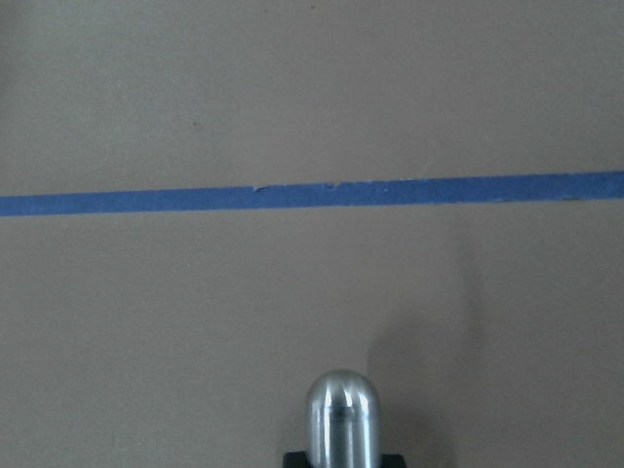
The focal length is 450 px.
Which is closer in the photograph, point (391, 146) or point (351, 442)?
point (351, 442)

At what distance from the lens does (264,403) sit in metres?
0.182

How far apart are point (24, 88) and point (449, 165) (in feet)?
0.692

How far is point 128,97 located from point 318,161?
99mm

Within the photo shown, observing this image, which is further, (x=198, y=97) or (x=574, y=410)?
(x=198, y=97)

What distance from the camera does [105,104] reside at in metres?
0.215

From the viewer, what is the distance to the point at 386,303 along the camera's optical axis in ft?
0.573

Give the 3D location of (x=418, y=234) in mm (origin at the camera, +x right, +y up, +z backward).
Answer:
(41, 1, -174)

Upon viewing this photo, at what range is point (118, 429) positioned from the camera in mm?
197

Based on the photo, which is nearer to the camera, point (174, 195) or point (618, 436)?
point (618, 436)

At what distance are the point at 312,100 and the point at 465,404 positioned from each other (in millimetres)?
133

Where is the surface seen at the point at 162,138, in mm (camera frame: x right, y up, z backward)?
(-68, 44, -206)

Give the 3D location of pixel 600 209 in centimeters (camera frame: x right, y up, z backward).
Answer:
(10.2, 1.0, -16.0)

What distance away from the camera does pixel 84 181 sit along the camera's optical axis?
214 millimetres

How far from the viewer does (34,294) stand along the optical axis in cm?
21.4

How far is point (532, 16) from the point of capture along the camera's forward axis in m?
0.172

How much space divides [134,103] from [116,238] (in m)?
0.063

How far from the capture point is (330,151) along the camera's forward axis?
186 mm

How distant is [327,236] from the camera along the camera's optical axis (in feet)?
0.600

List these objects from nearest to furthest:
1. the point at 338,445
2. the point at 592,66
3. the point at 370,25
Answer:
the point at 338,445 < the point at 592,66 < the point at 370,25

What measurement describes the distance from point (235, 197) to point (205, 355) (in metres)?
0.068

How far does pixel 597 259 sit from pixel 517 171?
41mm

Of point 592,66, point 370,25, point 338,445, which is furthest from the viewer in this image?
point 370,25
